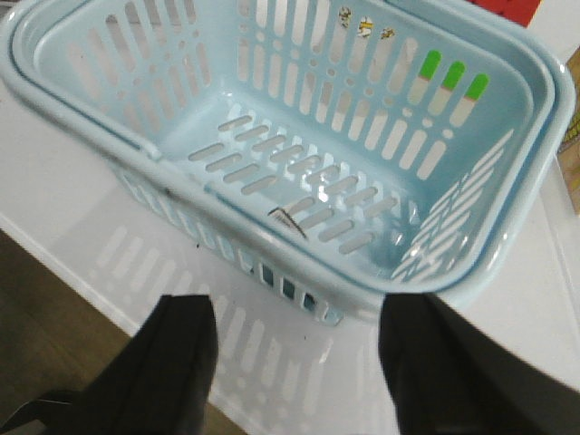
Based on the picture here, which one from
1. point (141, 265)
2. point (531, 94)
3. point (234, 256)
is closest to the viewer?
point (531, 94)

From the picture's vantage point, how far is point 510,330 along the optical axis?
39.0 cm

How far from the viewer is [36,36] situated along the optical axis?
0.893 feet

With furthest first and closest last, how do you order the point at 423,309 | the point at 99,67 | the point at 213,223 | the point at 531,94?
the point at 99,67, the point at 531,94, the point at 213,223, the point at 423,309

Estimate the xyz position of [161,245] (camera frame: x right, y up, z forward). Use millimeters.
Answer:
(-114, -35, 405)

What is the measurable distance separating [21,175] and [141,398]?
0.42 meters

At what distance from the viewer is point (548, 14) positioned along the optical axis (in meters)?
0.60

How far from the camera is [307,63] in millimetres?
400

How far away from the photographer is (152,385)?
79 millimetres

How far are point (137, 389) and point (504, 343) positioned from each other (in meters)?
0.38

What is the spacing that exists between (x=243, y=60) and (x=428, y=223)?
0.24m

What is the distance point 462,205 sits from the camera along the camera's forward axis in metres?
0.29

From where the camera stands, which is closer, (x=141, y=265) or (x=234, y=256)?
(x=234, y=256)

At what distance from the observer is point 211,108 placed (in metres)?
0.47

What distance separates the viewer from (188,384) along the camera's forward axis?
0.08m

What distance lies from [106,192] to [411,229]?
0.29m

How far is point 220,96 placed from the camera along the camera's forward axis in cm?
47.8

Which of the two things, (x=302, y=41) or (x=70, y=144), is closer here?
(x=302, y=41)

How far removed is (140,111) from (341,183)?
19.7 centimetres

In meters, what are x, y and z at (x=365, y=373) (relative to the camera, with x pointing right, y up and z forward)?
(0.064, -0.136, 0.365)

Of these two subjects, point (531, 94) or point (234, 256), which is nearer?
point (531, 94)

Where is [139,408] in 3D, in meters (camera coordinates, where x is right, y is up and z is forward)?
(-0.024, -0.033, 0.074)

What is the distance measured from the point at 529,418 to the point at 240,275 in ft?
1.12
